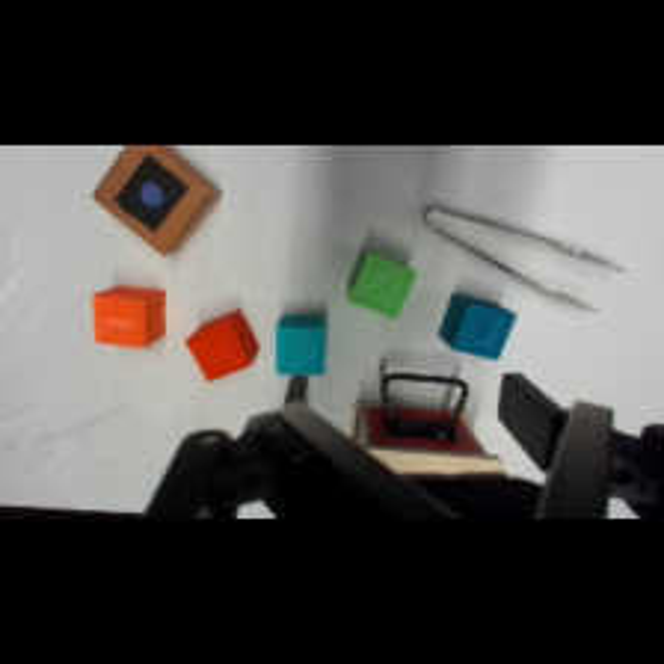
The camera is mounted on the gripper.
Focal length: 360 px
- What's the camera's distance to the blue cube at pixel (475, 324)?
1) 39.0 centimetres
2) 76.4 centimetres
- 1) 39.0 centimetres
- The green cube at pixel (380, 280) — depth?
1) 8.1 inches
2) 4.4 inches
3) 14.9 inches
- 3) 14.9 inches
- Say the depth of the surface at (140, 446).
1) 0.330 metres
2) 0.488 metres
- 2) 0.488 metres
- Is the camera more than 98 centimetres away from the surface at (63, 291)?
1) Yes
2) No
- 2) No
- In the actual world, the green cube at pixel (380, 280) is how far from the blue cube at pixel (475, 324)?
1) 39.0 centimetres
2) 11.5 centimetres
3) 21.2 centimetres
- 2) 11.5 centimetres
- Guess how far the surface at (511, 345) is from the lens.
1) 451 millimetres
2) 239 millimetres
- 1) 451 millimetres
